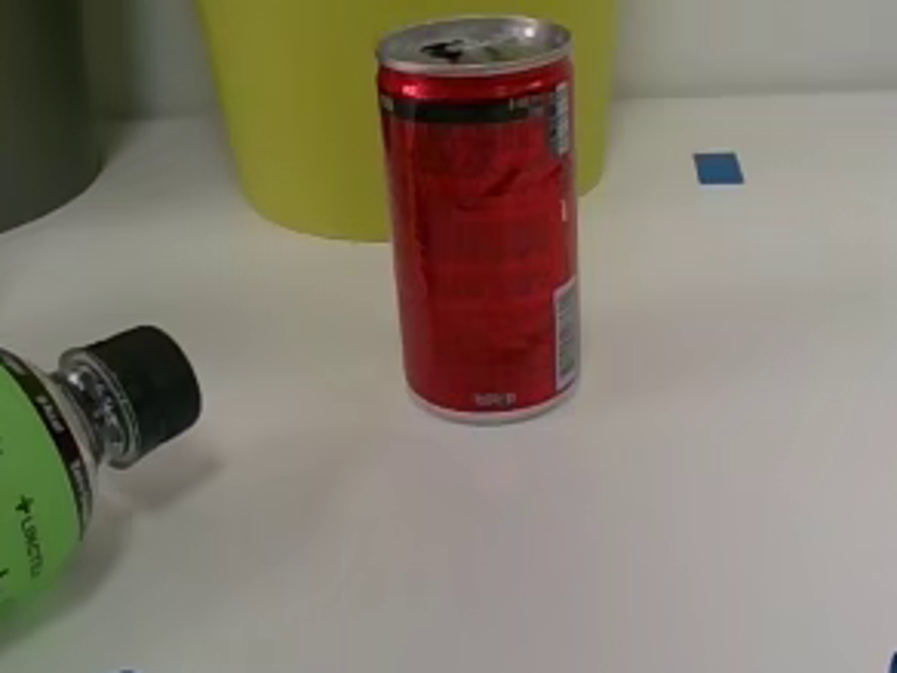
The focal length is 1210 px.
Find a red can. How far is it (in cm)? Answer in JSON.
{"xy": [480, 213], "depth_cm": 31.3}
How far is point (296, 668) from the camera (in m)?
0.26
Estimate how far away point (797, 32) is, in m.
0.60
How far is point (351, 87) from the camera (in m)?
0.43
